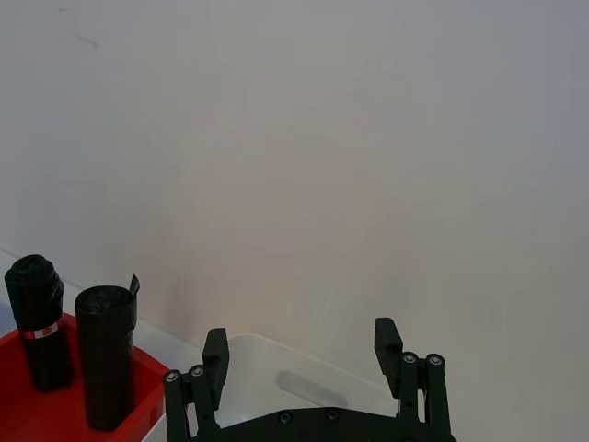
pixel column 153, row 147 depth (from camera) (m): 0.40
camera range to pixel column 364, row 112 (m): 0.30
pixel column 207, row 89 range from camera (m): 0.35
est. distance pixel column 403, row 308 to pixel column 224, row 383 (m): 0.25
